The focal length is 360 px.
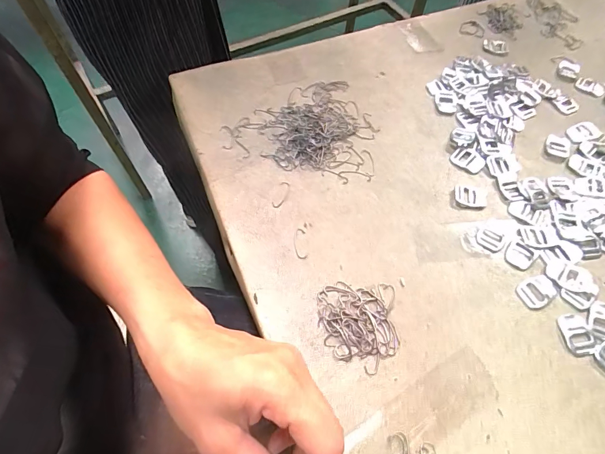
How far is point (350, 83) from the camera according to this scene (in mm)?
528

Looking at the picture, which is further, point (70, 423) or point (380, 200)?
point (380, 200)

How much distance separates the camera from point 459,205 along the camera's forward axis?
1.401ft

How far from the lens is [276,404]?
0.171 meters

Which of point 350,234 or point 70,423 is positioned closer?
point 70,423

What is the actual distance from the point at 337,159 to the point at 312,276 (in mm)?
163

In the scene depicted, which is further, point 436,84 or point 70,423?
point 436,84

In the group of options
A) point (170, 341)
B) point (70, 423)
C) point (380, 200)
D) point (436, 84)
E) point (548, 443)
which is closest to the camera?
point (170, 341)

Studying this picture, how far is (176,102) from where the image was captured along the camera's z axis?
0.486 m

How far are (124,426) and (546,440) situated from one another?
14.26 inches

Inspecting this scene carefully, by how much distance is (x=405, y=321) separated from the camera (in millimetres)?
349

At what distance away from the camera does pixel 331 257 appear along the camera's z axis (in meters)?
0.383

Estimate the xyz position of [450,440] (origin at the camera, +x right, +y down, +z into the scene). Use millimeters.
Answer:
(125, 181, 303)

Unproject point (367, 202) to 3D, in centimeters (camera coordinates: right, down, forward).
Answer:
(7.7, -2.9, 42.3)

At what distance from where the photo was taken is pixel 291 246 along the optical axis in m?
0.388

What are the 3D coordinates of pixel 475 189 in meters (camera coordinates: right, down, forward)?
(0.212, -0.046, 0.438)

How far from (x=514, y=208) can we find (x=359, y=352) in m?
0.260

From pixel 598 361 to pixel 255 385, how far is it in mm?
351

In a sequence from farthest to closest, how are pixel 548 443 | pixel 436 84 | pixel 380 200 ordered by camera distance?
pixel 436 84 → pixel 380 200 → pixel 548 443

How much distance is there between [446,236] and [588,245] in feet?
0.518

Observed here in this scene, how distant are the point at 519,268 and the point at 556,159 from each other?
188 millimetres

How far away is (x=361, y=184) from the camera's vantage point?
43.8 centimetres

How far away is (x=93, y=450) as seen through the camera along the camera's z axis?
0.265 metres
